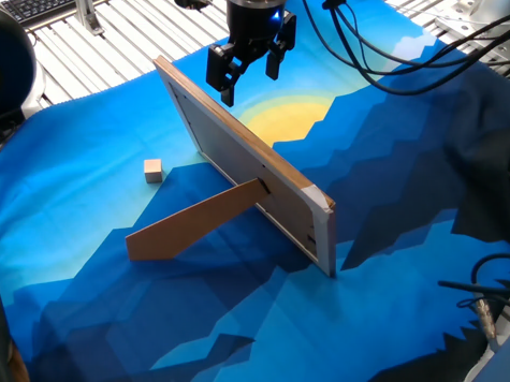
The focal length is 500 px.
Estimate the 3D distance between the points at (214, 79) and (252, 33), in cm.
8.3
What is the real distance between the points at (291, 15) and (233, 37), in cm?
9.9
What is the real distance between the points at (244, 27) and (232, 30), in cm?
2.2
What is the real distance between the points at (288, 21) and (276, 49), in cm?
4.1
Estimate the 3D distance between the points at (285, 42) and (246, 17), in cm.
13.1
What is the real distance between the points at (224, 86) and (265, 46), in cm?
7.9
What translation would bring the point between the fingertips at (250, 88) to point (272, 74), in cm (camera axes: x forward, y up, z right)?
1.4, 2.4, 3.3
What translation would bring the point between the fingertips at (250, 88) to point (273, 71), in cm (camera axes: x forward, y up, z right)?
0.7, 2.7, 3.4
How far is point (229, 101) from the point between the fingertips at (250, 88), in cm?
5.0
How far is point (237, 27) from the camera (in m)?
0.63
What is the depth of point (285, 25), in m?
0.70
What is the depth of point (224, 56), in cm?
63.9
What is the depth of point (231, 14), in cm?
62.8
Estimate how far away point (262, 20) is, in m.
0.61
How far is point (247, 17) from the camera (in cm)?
61.2
